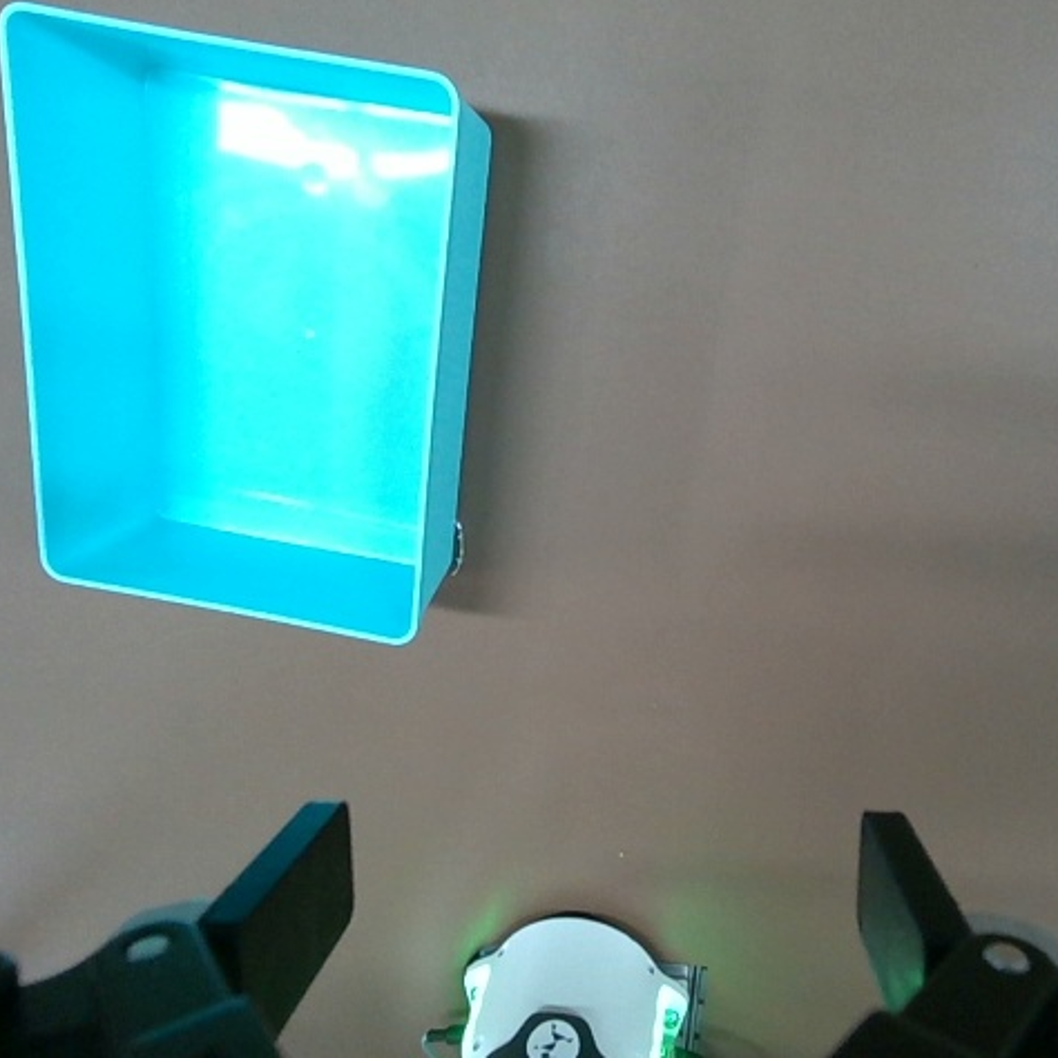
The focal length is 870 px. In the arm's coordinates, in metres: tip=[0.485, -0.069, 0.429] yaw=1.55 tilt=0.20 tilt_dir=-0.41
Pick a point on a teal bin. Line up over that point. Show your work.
Teal bin: at (443, 344)
Spot straight below the gripper: (695, 446)
Gap right in the picture ~ -0.143 m
Gap up in the picture ~ 0.074 m
Picture right, in the arm's axes = (cos(yaw), sin(yaw)) = (cos(1.55), sin(1.55)) = (0.021, 1.000)
Picture up, in the arm's axes = (-sin(yaw), cos(yaw)) = (-1.000, 0.021)
Move = gap right * picture right + gap up * picture up = -0.143 * (0.021, 1.000) + 0.074 * (-1.000, 0.021) = (-0.077, -0.141) m
Target = tip + move = (0.485, -0.069) + (-0.077, -0.141) = (0.408, -0.210) m
Length of the move = sqrt((-0.077)**2 + (-0.141)**2) = 0.161 m
Lined up before moving (within 0.02 m)? 0.161 >= 0.02, so no
